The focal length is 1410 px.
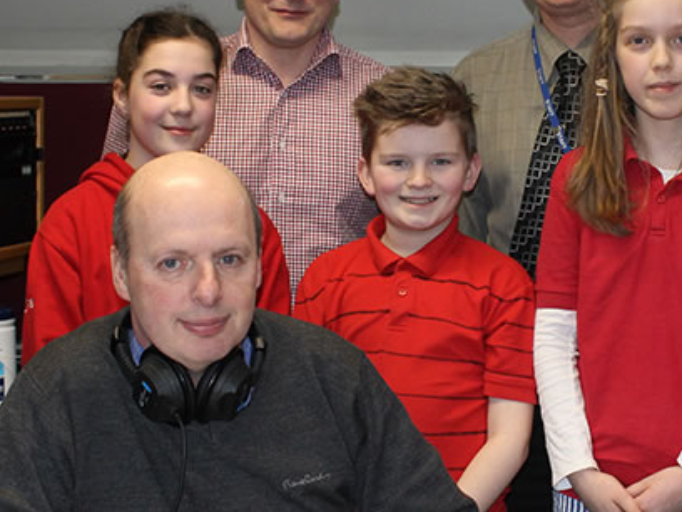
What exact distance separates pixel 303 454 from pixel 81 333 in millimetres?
323

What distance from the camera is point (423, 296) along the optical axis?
91.2 inches

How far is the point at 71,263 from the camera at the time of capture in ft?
7.84

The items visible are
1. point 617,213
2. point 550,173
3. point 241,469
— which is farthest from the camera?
point 550,173

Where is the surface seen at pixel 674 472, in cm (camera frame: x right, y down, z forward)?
(51, 33, 209)

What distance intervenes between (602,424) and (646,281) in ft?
0.77

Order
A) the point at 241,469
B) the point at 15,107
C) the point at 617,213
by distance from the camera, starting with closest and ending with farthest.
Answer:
1. the point at 241,469
2. the point at 617,213
3. the point at 15,107

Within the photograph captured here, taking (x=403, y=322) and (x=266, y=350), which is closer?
(x=266, y=350)

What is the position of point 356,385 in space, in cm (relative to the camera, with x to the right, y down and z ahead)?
(2, 17, 186)

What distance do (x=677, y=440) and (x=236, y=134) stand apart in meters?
1.09

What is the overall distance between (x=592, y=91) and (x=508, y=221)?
41cm

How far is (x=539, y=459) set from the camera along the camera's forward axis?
2543mm

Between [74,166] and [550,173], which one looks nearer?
[550,173]

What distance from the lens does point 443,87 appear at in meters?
2.34

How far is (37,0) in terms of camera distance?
4.02 metres

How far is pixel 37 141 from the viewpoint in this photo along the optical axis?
12.4ft

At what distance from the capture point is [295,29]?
8.82ft

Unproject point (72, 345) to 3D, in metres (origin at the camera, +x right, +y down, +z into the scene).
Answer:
(-0.34, 0.11, 1.82)

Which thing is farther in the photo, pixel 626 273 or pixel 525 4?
pixel 525 4

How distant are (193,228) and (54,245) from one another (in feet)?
2.29

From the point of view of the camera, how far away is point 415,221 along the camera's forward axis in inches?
91.1

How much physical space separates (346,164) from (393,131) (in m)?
0.42

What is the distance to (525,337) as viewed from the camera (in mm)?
2294
